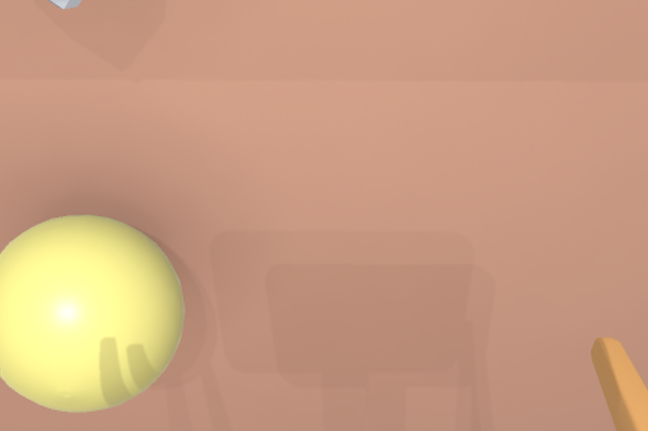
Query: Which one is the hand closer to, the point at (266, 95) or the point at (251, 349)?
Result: the point at (266, 95)
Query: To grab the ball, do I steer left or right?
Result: left
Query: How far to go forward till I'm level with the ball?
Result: 5.0 centimetres
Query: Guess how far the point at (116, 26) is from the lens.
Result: 17.4 centimetres
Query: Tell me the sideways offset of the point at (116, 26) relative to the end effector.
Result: 4.3 centimetres left
